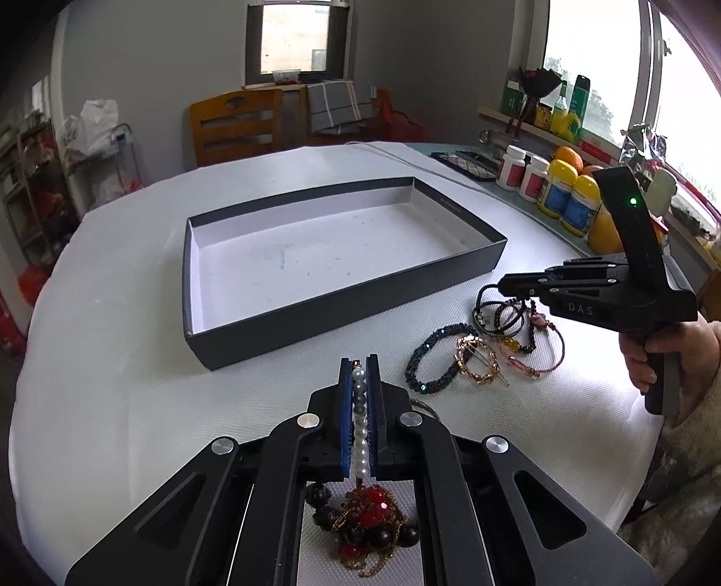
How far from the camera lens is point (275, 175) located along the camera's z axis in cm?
43.7

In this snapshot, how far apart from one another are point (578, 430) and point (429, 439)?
7.56 inches

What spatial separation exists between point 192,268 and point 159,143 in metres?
1.166

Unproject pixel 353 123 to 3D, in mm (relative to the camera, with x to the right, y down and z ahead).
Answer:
(-32, -785, 1075)

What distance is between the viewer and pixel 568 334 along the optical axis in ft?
0.728

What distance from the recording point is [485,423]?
0.530 ft

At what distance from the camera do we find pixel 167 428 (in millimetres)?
139

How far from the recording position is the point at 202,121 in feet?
2.859

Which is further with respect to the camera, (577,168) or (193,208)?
(577,168)

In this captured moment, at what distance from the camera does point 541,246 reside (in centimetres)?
33.9

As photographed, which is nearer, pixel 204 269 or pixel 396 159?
pixel 204 269

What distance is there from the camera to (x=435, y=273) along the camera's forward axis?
0.736 feet

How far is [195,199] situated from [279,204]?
197 mm

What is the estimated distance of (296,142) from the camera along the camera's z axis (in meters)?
1.109

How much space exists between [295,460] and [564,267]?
0.255m

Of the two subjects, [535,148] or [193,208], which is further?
[535,148]

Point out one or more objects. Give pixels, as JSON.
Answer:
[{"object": "pearl strand", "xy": [359, 421]}, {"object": "white textured mat", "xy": [112, 360]}]

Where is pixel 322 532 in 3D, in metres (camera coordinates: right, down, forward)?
(-0.020, 0.127, 0.110)
